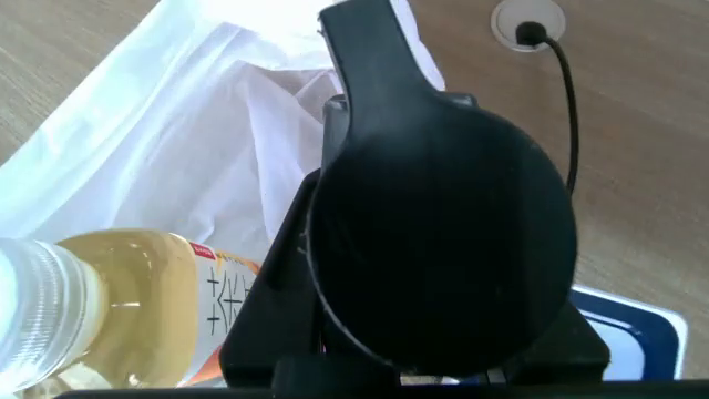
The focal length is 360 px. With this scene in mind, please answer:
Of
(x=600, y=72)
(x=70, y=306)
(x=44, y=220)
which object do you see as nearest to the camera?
(x=70, y=306)

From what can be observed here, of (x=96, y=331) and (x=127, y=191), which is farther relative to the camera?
(x=127, y=191)

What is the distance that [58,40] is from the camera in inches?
13.56

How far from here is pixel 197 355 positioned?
13.5cm

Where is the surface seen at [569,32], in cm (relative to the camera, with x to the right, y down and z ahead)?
(16.9, -12.8, 27.8)

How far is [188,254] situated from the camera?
14.3 centimetres

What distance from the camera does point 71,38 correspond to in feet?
1.127

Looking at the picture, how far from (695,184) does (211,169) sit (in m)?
0.326

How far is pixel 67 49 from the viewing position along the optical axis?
13.35 inches

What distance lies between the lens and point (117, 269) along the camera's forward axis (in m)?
0.117

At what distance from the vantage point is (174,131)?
0.814 feet

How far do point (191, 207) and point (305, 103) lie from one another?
113 mm

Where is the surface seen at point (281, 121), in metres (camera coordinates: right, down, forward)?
(-0.052, -0.056, 0.265)

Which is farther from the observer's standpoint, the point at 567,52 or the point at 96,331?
the point at 567,52

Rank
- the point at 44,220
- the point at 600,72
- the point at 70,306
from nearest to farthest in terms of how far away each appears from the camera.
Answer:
the point at 70,306
the point at 44,220
the point at 600,72

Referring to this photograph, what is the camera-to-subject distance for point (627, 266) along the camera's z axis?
0.217 metres

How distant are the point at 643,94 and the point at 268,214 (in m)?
0.276

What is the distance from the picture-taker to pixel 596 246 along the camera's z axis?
0.223 metres

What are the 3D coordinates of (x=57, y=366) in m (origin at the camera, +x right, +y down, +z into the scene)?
(-0.081, 0.046, 0.098)

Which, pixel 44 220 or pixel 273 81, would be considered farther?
pixel 273 81

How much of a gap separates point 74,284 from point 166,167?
16.9 cm

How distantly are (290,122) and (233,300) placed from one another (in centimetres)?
14.6

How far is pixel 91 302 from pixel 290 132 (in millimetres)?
180
